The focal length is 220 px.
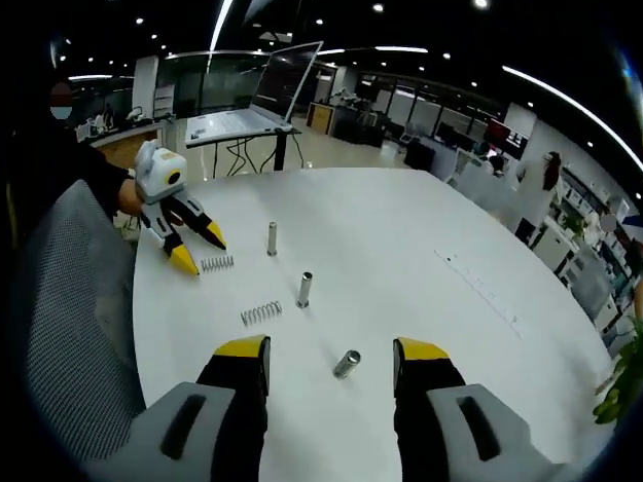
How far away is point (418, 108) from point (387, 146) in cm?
150.0

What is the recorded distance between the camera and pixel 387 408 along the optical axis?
0.185 meters

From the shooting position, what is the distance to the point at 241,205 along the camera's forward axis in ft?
1.492

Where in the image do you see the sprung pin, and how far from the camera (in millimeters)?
[346, 364], 189 millimeters

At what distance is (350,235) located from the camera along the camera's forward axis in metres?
0.433

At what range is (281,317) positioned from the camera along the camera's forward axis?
26.6cm

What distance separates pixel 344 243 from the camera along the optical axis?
0.411 metres

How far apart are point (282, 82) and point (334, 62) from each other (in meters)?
6.441

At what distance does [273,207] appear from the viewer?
0.469m

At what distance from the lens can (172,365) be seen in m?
0.176

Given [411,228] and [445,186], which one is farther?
[445,186]

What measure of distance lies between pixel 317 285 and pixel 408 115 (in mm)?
6253

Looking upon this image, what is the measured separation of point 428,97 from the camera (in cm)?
433.5

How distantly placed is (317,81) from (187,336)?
22.451ft

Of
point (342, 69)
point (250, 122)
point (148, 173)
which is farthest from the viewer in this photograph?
point (342, 69)

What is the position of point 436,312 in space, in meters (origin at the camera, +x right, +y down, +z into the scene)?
(0.190, 0.118, 0.309)

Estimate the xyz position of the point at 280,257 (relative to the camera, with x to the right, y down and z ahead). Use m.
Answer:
(-0.067, 0.027, 0.352)

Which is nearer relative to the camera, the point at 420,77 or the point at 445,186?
the point at 445,186
